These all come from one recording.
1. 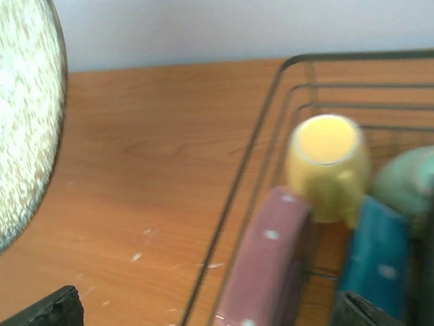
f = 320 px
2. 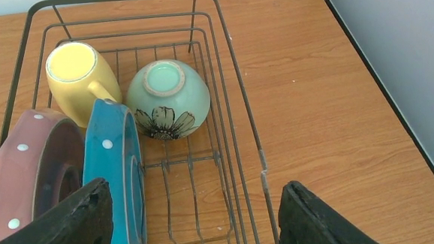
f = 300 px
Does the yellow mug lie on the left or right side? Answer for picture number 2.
left
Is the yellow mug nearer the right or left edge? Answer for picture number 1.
right
